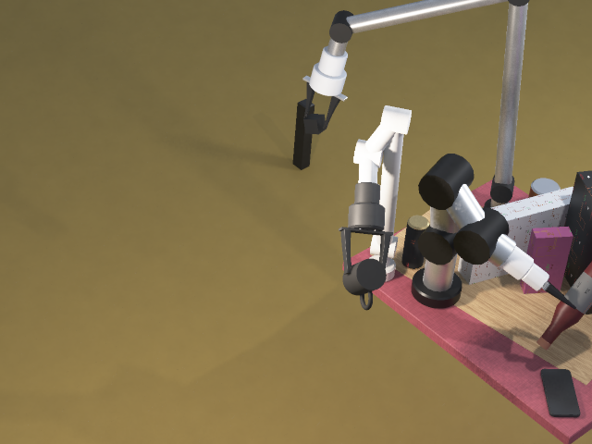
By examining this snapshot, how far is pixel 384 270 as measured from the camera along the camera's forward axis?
3115 mm

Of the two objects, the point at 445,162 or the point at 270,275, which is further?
the point at 270,275

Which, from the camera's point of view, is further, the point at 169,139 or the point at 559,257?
the point at 169,139

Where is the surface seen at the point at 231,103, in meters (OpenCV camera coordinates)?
(-0.225, -0.415, 5.123)

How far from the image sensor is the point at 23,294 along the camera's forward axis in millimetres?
4317

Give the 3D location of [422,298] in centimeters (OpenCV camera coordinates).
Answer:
(29.7, 18.0, 345.0)

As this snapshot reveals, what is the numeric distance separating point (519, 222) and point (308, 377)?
36.91 inches

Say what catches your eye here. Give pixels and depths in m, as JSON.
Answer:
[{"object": "phone", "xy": [560, 393], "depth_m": 3.259}, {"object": "bottle", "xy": [568, 313], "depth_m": 3.262}]

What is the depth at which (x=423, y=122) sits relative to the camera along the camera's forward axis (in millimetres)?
5106

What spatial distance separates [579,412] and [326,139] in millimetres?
1979

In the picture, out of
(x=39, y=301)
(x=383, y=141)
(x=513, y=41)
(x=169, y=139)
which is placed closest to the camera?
(x=383, y=141)

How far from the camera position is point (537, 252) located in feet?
11.266

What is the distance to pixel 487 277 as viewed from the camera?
11.620 ft

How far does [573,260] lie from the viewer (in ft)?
11.511

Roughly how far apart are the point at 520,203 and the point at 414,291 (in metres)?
0.331

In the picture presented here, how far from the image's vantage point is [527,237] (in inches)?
138.27

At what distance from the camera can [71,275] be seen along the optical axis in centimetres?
439.4

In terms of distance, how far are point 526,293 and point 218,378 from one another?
100.6 centimetres
